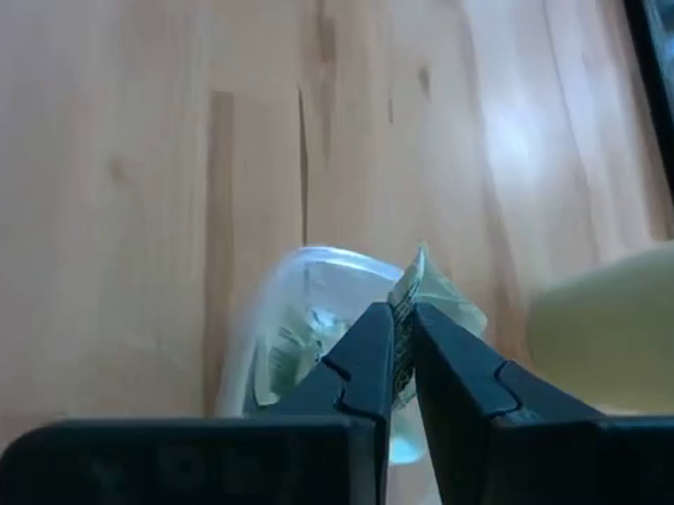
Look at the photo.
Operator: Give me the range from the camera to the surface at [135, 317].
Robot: Seen from the camera, the surface at [135, 317] lies at a depth of 6.9in.
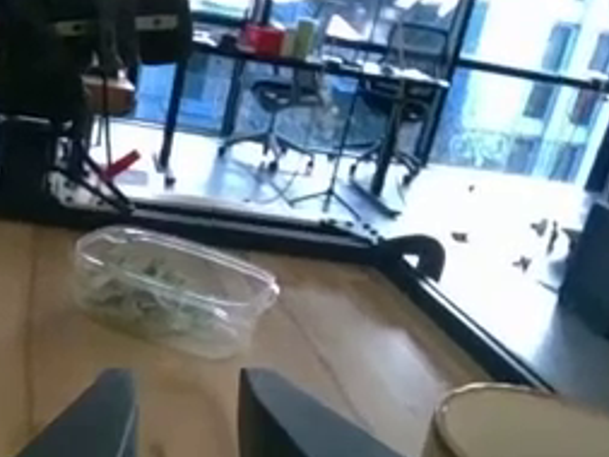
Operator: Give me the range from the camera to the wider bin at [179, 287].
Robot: Seen from the camera, the wider bin at [179, 287] lies at a depth of 21.2in.
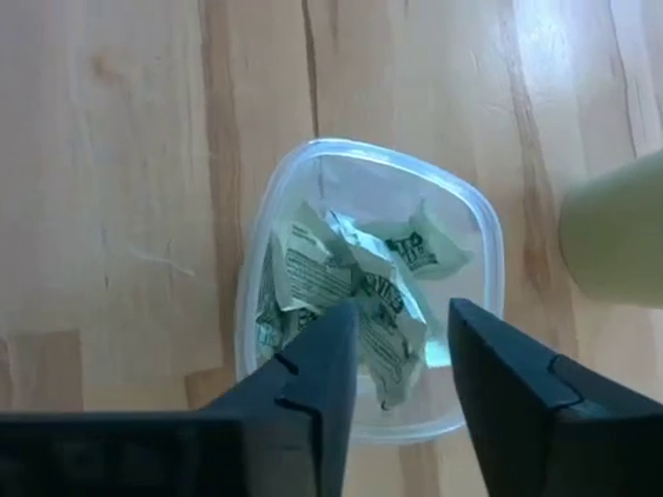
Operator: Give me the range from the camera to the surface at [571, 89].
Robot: Seen from the camera, the surface at [571, 89] lies at a depth of 10.3in.
